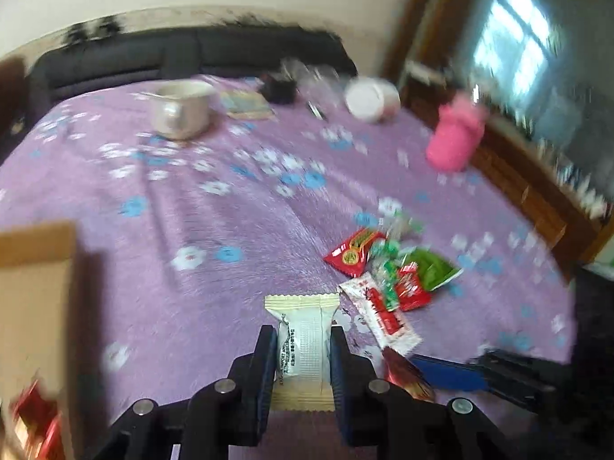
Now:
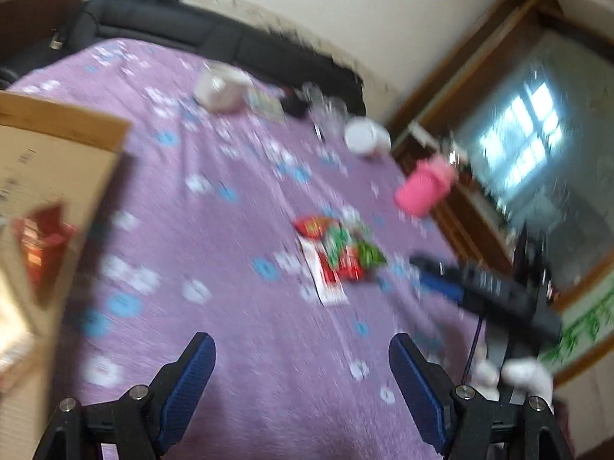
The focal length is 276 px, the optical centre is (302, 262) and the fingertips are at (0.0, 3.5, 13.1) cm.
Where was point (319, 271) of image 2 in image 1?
[376, 319]
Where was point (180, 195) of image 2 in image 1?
[170, 287]
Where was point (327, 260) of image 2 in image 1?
[381, 299]
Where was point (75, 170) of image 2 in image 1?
[38, 305]
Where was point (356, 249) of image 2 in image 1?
[415, 270]
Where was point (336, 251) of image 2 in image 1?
[390, 280]
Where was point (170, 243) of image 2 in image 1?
[176, 372]
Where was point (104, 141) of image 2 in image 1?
[55, 253]
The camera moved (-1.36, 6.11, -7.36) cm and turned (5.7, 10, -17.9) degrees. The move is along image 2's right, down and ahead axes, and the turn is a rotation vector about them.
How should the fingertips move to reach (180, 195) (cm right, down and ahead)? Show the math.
Same point in image 1: (170, 287)
Lens distortion: large, but it has little effect on this depth
Without the rotation = (170, 287) rotated by (-5.7, -10, 17.9) degrees = (98, 264)
Shift in x = 98 - 180 = -82 px
Pixels from centre = 98 - 302 = -204 px
Depth = (focal length · move right - pixels from centre · move ahead) / shift = (276 · (-1.36) - (-204) · (-7.36)) / (-82) = (-375.36 - 1501.44) / (-82) = -1876.8 / (-82) = 22.9 cm
Right of the camera ≈ -11.0 cm
Down from the camera ≈ -6.1 cm
From the fingertips = (right, down, depth) - fingertips = (-11.0, -6.1, 22.9) - (0.0, 3.5, 13.1) = (-11.0, -9.6, 9.8) cm
Between the fingers? no
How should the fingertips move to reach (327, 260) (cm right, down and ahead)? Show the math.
Same point in image 1: (381, 299)
Lens distortion: small
Without the rotation = (381, 299) rotated by (-5.7, -10, 17.9) degrees = (314, 341)
Shift in y = 341 - 260 = 81 px
Pixels from centre = 341 - 262 = 79 px
Depth = (focal length · move down - pixels from centre · move ahead) / shift = (276 · 6.11 - 79 · (-7.36)) / 81 = (1686.36 - (-581.44)) / 81 = 2267.8 / 81 = 28.0 cm
Right of the camera = (x - centre x) · depth / focal length = (327 - 302) · 28.0 / 276 = 2.5 cm
Down from the camera = (y - centre y) · depth / focal length = (260 - 262) · 28.0 / 276 = -0.2 cm
From the fingertips = (right, down, depth) - fingertips = (2.5, -0.2, 28.0) - (0.0, 3.5, 13.1) = (2.5, -3.7, 14.9) cm
Between the fingers? no
